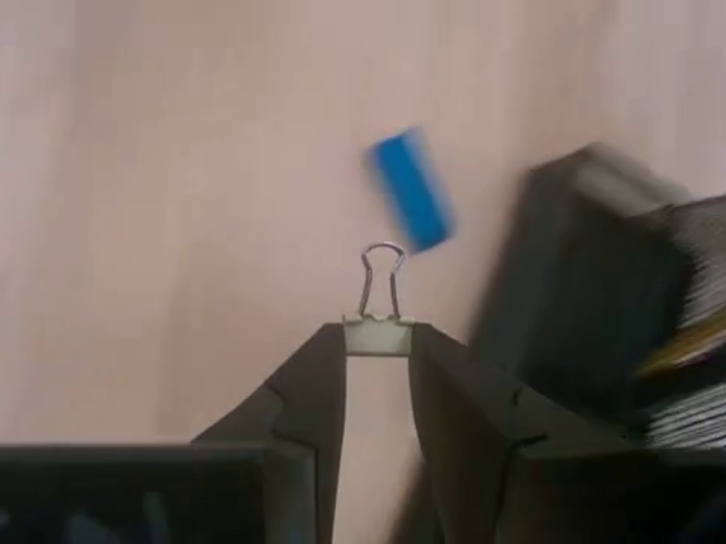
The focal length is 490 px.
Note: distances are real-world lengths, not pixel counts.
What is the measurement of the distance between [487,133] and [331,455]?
0.174 m

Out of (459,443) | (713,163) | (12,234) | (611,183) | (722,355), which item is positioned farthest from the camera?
(713,163)

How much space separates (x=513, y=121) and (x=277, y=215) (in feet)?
0.379

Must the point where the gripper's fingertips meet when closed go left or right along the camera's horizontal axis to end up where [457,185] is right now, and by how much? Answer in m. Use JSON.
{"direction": "right", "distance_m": 0.036}

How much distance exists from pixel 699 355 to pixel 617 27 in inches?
6.23

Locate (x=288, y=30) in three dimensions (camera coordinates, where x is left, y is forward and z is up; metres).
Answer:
(0.031, 0.195, 0.098)

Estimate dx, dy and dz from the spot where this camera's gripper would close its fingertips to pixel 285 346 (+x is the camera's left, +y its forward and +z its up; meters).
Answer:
(0.035, 0.081, -0.011)

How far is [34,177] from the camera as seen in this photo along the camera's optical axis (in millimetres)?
168

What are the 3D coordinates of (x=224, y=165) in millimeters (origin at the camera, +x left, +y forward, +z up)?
(54, 187, 42)

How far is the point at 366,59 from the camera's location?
0.204 meters

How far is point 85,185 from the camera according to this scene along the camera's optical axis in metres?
0.172

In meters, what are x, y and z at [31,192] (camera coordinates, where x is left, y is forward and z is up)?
(0.120, 0.167, 0.029)

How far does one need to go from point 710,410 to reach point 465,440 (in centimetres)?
16.1

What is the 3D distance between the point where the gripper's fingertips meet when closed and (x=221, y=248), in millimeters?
100

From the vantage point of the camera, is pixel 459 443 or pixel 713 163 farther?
pixel 713 163

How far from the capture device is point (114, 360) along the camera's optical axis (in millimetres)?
173

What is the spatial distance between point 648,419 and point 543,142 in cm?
12.5

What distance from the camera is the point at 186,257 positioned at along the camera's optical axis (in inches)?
7.15

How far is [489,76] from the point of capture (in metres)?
0.220

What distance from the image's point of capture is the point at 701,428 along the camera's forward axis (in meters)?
0.187

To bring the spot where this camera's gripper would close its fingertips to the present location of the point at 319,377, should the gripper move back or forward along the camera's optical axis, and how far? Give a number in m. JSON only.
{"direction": "back", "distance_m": 0.034}

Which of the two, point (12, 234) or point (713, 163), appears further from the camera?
point (713, 163)

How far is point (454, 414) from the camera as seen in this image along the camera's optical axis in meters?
0.078

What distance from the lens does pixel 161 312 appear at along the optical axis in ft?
0.585

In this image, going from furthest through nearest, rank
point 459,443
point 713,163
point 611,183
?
point 713,163 > point 611,183 > point 459,443

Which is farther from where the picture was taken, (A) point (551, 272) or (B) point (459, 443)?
(A) point (551, 272)

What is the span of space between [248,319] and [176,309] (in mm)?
27
